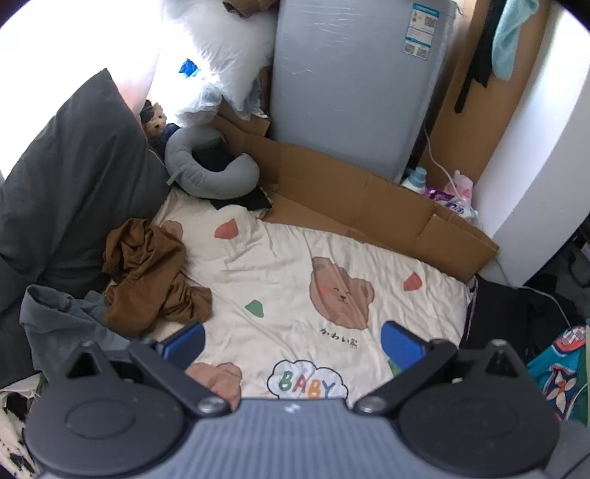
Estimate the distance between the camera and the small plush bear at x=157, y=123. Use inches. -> 24.2
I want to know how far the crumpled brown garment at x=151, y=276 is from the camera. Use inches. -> 21.6
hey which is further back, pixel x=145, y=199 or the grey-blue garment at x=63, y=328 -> pixel x=145, y=199
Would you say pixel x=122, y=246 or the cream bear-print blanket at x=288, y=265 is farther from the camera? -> cream bear-print blanket at x=288, y=265
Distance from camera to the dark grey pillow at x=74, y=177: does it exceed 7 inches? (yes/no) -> Yes
